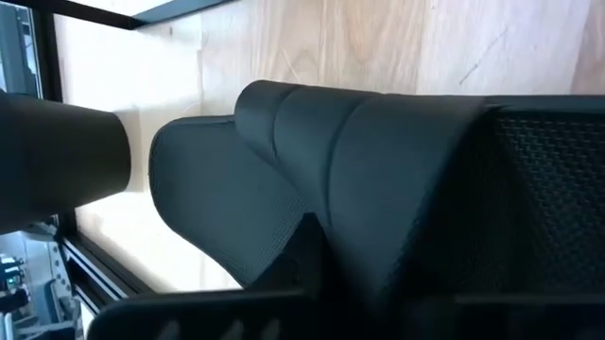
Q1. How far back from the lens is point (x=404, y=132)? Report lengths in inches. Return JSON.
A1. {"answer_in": 2.9}

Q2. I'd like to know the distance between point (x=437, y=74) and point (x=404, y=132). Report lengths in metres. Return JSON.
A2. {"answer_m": 0.059}

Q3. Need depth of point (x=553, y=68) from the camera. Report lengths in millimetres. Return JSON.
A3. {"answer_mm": 97}

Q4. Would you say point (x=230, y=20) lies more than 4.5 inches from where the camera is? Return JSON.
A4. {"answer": true}

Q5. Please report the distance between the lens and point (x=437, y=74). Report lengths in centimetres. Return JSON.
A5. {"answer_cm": 11.6}

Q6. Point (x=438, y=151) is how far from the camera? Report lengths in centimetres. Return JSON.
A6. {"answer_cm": 6.6}

